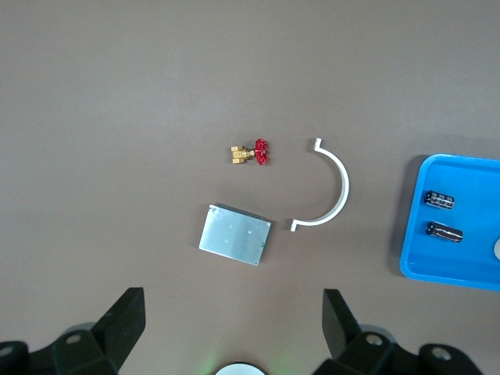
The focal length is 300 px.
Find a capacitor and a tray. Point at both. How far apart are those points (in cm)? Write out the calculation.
Capacitor: at (436, 230), depth ≈ 61.3 cm
Tray: at (466, 263), depth ≈ 64.3 cm
Gap across the image ≈ 11.2 cm
Depth gap = 64.3 − 61.3 = 3.0 cm
Total distance = √(gap across the image² + depth gap²) = √(11.2² + 3.0²) = 11.6 cm
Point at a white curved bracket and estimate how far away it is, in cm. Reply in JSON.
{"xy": [309, 223], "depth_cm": 62.5}
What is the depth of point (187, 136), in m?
0.637
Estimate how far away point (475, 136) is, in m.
0.605
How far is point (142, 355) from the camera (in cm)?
72.4
